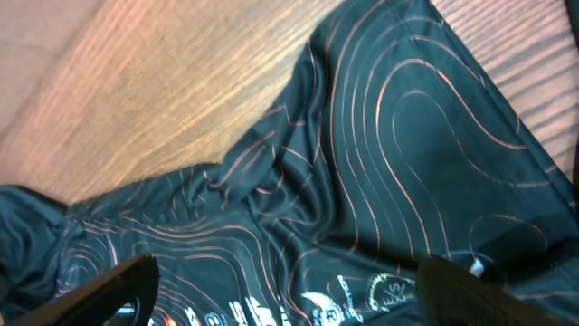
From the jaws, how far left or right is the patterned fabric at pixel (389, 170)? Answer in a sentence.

The TCP must translate sideways to align with the patterned fabric at pixel (389, 170), by 7.0 cm to the right.

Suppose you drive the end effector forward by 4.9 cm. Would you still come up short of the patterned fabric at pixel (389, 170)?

Yes.

